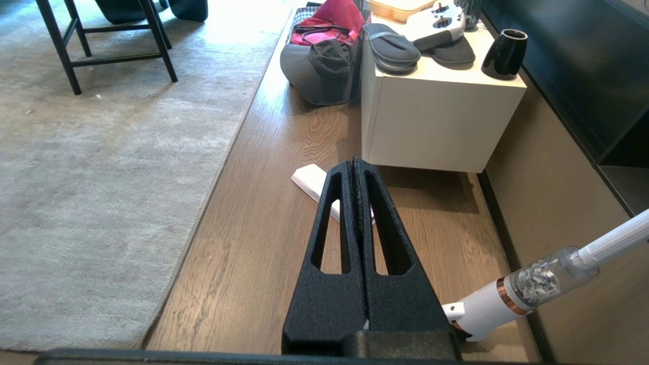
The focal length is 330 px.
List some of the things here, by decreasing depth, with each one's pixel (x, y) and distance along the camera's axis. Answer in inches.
- red bag: [341, 20]; 60.1 in
- gray baseball cap: [322, 73]; 51.3 in
- gray rug: [105, 190]; 40.2 in
- white cabinet: [435, 116]; 34.6 in
- white game controller: [443, 23]; 34.4 in
- black mug: [503, 60]; 31.9 in
- white cordless vacuum cleaner: [512, 296]; 23.5 in

